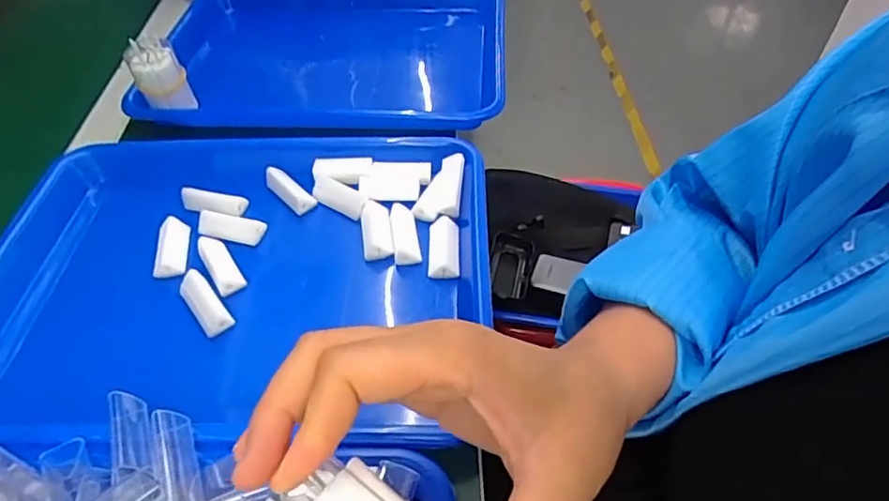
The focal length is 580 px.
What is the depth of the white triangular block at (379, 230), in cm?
41.0
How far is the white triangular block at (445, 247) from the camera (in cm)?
39.8
